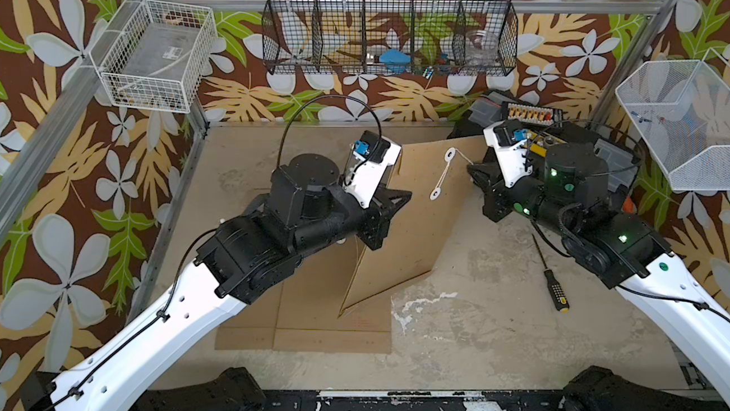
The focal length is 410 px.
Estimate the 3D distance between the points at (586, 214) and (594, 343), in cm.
50.6
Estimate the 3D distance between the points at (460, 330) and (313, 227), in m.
0.53
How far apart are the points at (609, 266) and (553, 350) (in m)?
0.45
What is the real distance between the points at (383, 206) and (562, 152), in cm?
23.5
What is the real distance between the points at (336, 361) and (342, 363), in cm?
1.2
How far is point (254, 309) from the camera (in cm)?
87.7
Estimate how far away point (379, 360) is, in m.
0.82
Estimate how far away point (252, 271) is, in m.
0.42
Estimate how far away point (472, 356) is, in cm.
82.6
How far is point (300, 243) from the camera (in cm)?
47.7
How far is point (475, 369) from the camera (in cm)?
81.1
